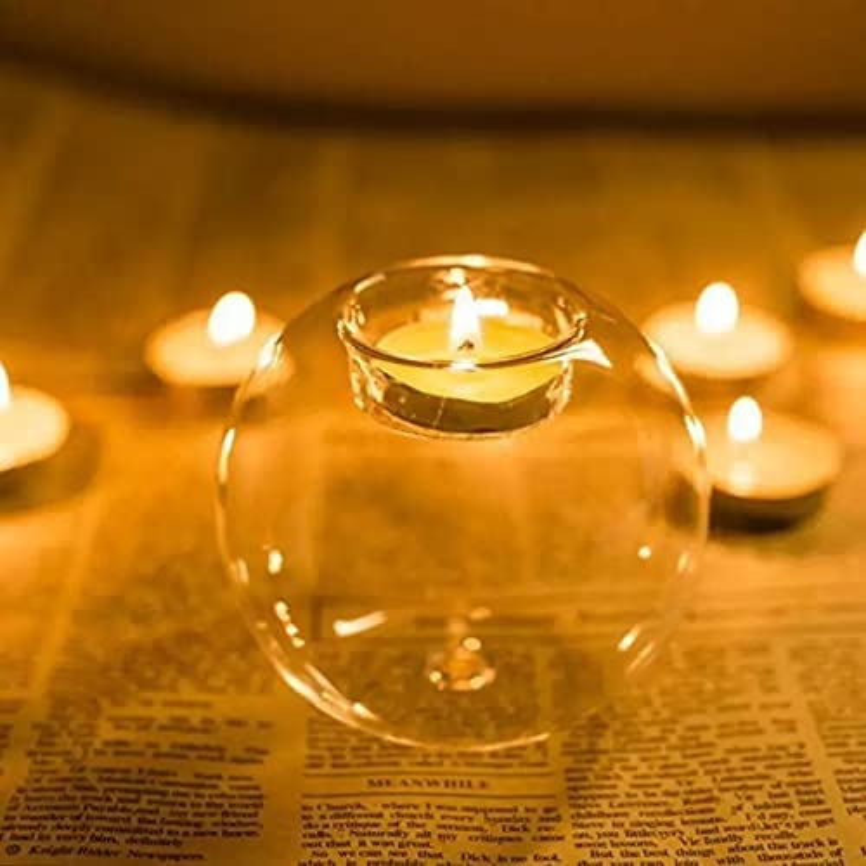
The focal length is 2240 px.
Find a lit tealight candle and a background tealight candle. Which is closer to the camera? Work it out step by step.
Lit tealight candle: at (470, 352), depth ≈ 43.3 cm
Background tealight candle: at (719, 336), depth ≈ 59.6 cm
Compare the depths: 43.3 < 59.6
Answer: lit tealight candle
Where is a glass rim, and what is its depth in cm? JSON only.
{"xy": [468, 362], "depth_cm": 41.1}
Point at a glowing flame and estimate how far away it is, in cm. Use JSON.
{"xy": [465, 323], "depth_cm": 43.3}
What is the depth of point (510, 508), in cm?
53.5
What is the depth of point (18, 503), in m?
0.532
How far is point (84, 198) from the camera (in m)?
0.719
